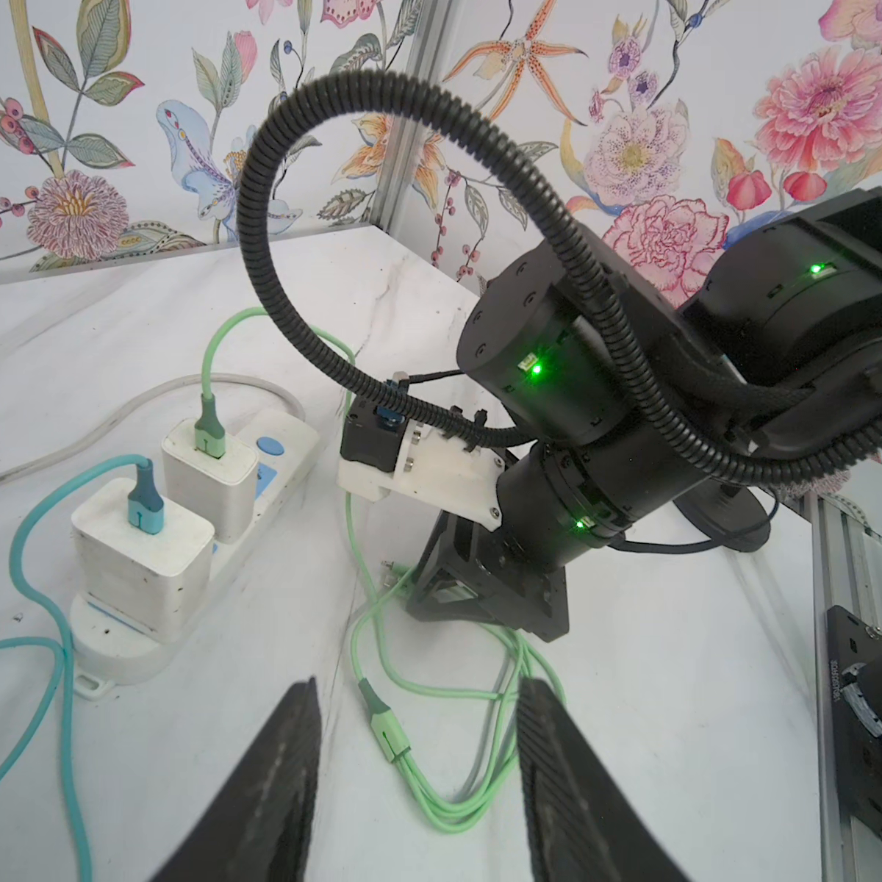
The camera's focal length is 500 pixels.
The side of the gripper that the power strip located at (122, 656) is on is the left.
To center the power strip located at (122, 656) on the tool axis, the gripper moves 5.6 in to the left and 4.2 in down.
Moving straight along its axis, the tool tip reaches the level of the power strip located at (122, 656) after 4.0 in.
